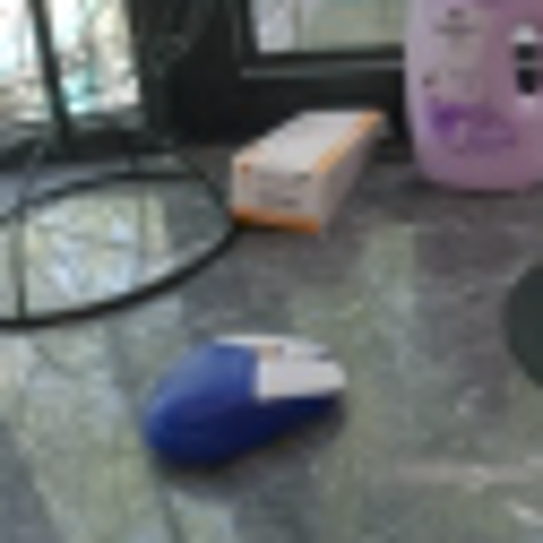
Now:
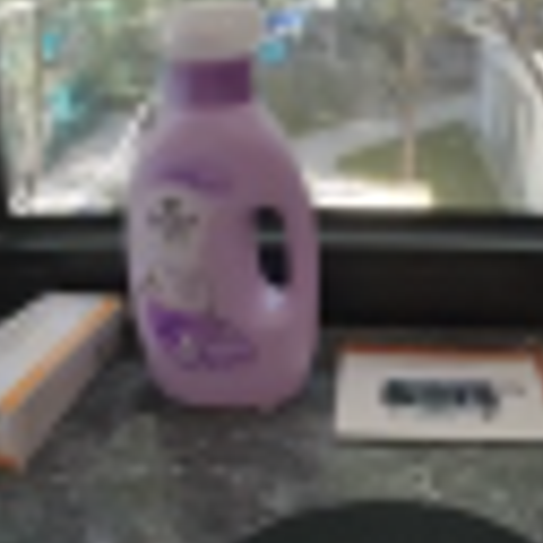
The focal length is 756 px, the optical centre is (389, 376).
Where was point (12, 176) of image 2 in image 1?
[256, 24]
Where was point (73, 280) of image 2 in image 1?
[327, 101]
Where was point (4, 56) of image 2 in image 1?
out of view
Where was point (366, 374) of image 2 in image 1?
out of view
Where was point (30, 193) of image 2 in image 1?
[277, 36]
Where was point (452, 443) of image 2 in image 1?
out of view
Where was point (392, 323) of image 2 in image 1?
out of view
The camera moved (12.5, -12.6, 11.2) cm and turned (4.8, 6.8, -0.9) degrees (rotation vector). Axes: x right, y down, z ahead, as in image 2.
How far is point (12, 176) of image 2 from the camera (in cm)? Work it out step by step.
Match in image 1: (256, 24)
Lens distortion: too large to triangulate
Depth by eye ~ 58.8 cm
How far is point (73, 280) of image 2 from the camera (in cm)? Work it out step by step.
Match in image 1: (327, 101)
Lens distortion: too large to triangulate
Depth by eye ~ 58.2 cm
